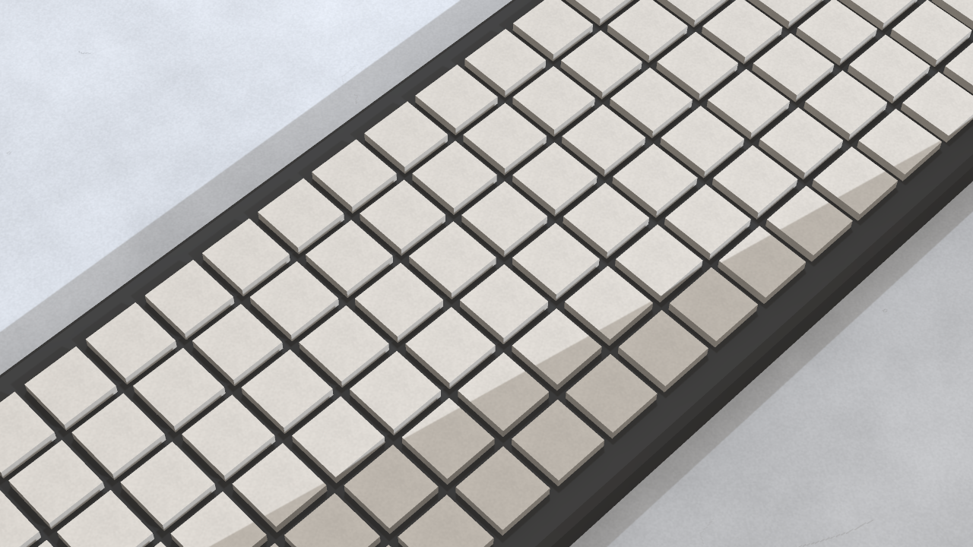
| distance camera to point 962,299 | 0.52 metres. |
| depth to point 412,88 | 0.54 metres. |
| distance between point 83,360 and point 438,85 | 0.13 metres. |
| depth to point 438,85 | 0.53 metres. |
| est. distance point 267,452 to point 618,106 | 0.14 metres. |
